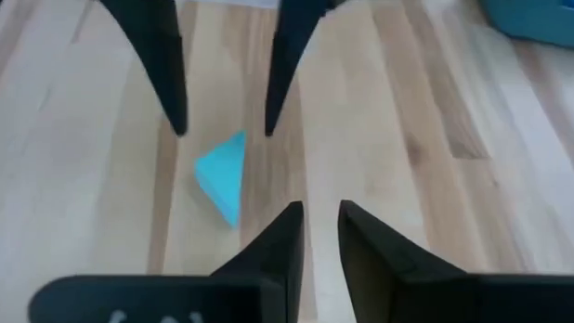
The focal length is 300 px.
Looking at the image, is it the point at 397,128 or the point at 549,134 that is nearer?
the point at 397,128

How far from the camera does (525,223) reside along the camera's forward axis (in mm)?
233

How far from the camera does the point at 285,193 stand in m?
0.203

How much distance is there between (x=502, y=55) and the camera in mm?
323

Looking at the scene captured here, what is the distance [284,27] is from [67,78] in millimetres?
167

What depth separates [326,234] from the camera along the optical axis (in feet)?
0.645

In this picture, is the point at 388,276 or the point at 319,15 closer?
the point at 388,276

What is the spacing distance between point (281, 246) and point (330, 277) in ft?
0.421

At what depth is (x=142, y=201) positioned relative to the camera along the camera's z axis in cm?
18.2

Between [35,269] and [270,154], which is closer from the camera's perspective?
[35,269]

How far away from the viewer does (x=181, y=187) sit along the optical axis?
0.190 m

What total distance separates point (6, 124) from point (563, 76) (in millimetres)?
505

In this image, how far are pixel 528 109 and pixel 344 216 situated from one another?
0.306m

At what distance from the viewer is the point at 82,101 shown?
20.2 cm

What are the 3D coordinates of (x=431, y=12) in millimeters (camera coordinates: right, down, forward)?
(159, -165, 330)

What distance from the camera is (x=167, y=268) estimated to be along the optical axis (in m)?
0.169

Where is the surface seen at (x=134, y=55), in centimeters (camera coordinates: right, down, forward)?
(-11.4, -7.9, 22.7)

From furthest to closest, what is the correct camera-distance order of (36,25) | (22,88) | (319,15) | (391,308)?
(36,25)
(22,88)
(319,15)
(391,308)

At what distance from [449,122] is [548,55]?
19.8 centimetres

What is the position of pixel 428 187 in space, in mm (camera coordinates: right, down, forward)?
(108, 19, 229)

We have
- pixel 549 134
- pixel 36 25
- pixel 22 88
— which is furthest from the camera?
pixel 549 134

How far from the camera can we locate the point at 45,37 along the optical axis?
218 mm

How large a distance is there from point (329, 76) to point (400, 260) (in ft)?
0.705
